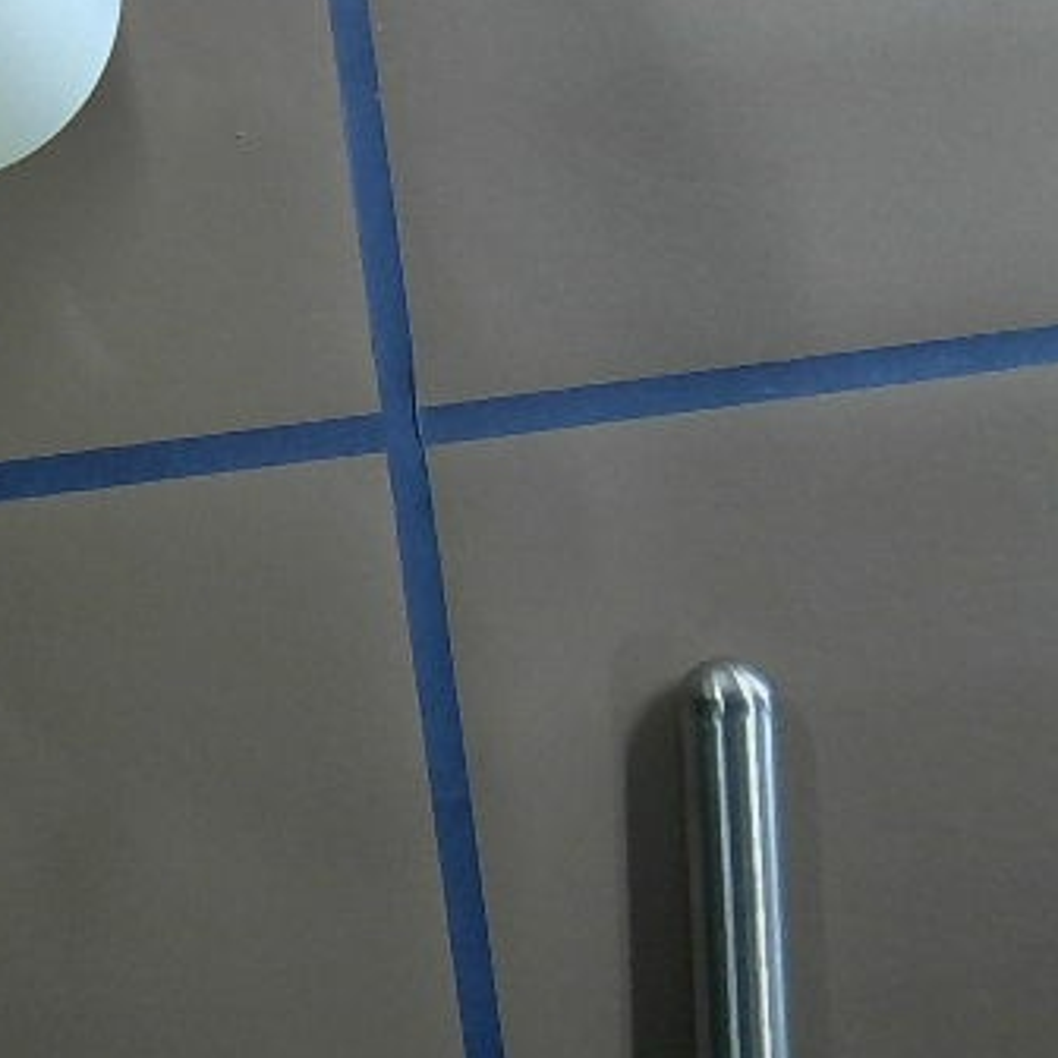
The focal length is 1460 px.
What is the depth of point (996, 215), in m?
0.372
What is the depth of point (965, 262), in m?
0.372
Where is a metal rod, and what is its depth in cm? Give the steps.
Pixel: (728, 697)
Opposite edges: (703, 953), (785, 949)
Size in the image = sqrt((785 - 703)^2 + (953 - 949)^2) = 82 px
Physical size ≈ 2.0 cm
Depth = focal length * physical size / size in the image = 1460 * 2.0 / 82 = 35.6 cm
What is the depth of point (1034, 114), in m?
0.372
